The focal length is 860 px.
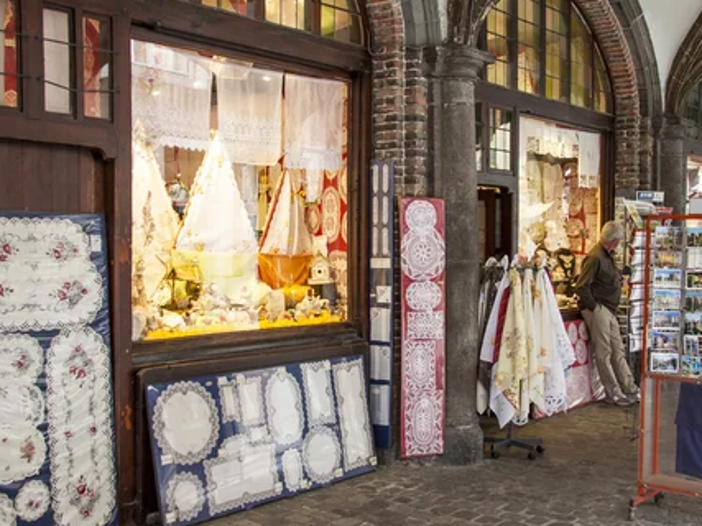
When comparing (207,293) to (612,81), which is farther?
(612,81)

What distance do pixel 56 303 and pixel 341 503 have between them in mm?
2327

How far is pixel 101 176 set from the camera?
212 inches

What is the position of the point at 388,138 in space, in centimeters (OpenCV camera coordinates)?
(31, -100, 693)

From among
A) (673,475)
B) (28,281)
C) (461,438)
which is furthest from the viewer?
(461,438)

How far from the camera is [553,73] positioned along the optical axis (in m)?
9.44

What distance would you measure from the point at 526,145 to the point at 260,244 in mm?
3702

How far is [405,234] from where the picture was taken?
6738 millimetres

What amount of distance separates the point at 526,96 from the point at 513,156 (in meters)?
0.68

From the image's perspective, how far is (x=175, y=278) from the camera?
621 centimetres

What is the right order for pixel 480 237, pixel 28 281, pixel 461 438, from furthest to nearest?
pixel 480 237 > pixel 461 438 > pixel 28 281

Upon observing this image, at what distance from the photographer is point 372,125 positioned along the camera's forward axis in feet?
23.1

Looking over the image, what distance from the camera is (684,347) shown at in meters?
5.42

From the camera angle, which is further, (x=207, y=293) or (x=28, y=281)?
(x=207, y=293)

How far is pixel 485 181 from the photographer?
8.34m

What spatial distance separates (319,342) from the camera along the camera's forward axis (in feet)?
22.0

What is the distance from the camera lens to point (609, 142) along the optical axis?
10507 mm

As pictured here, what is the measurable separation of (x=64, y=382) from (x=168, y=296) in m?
1.20

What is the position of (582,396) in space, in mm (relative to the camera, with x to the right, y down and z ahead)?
(2517, 1455, 9199)

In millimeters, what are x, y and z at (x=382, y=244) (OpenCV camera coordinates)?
(250, -150, 6821)

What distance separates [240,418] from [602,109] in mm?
6531

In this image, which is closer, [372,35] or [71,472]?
[71,472]

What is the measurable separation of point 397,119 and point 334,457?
2.70 m
